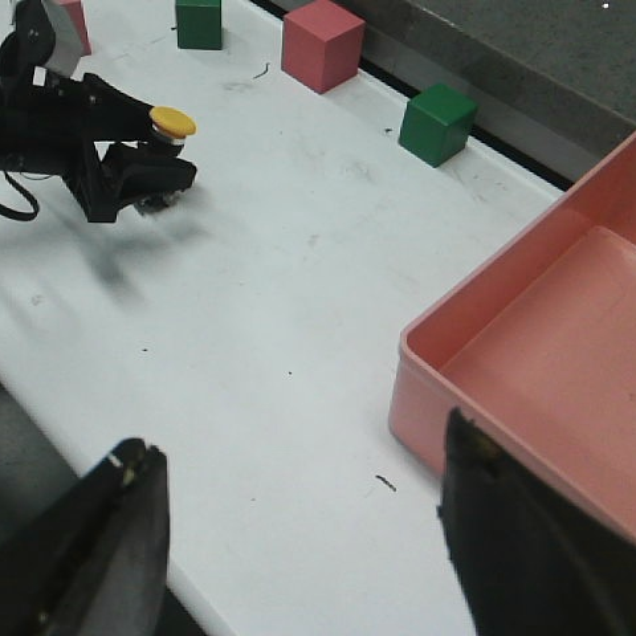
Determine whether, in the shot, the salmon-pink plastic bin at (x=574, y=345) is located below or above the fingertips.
In the shot, the salmon-pink plastic bin at (x=574, y=345) is above the fingertips.

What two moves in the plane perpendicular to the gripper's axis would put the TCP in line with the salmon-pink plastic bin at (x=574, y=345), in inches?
Go 8.3 inches right and 5.3 inches down.

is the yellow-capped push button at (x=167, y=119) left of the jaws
Yes

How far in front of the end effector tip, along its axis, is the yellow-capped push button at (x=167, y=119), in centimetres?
Approximately 43.3 centimetres.

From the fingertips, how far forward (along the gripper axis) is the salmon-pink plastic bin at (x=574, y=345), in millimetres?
The salmon-pink plastic bin at (x=574, y=345): 361 millimetres.

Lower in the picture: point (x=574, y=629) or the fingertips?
Point (x=574, y=629) is lower in the picture.

